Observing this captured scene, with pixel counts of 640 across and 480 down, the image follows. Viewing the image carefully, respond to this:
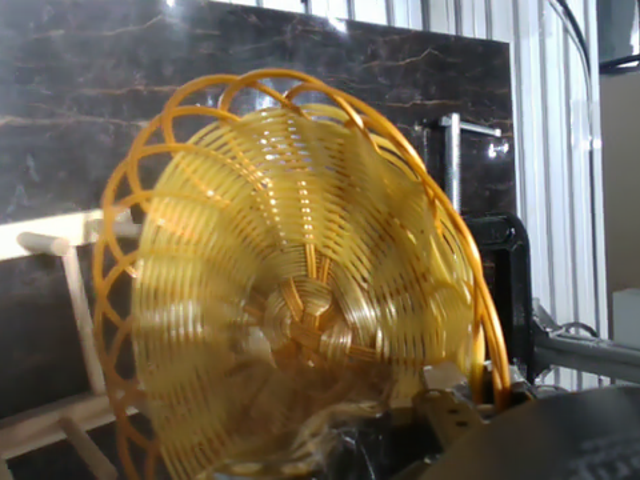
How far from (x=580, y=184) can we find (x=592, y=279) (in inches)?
4.81

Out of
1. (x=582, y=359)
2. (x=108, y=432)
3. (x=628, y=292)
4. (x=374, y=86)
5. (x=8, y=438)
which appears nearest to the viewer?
(x=8, y=438)

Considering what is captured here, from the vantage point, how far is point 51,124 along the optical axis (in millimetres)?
395

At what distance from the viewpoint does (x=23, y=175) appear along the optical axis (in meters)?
0.386

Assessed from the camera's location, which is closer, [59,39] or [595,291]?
[59,39]

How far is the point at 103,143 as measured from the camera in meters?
0.412

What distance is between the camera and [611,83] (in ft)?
6.440

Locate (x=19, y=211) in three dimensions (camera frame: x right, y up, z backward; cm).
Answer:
(-18.3, 1.7, -38.6)

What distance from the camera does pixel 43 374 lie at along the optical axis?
0.394 metres

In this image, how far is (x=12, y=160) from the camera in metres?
0.383

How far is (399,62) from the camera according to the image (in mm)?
553

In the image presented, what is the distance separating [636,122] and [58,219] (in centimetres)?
193.2

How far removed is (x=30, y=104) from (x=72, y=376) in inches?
6.82

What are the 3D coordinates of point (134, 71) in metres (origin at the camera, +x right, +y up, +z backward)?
(-0.126, 0.114, -0.422)

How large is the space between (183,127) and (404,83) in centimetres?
22.1

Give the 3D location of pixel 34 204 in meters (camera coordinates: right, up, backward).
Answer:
(-0.177, 0.022, -0.390)

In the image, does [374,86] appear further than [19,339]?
Yes

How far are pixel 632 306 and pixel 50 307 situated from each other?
1847 millimetres

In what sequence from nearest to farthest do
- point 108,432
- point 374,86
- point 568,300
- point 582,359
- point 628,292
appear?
1. point 108,432
2. point 374,86
3. point 582,359
4. point 568,300
5. point 628,292

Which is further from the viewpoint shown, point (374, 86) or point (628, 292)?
point (628, 292)

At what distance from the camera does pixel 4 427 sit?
0.379 meters

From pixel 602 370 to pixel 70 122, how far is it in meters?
0.520

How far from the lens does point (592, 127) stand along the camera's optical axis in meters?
0.738
